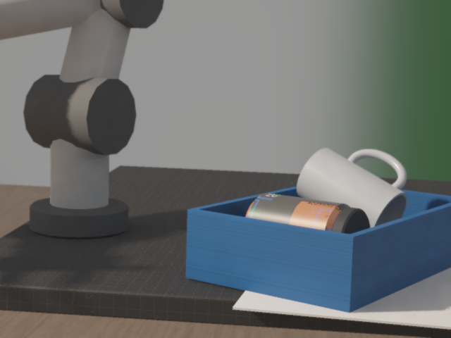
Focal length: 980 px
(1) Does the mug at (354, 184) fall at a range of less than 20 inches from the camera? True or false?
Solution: false
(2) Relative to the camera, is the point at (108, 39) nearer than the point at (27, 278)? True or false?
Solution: false
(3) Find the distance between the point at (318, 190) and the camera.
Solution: 43.8 inches
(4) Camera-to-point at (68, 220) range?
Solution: 48.5 inches
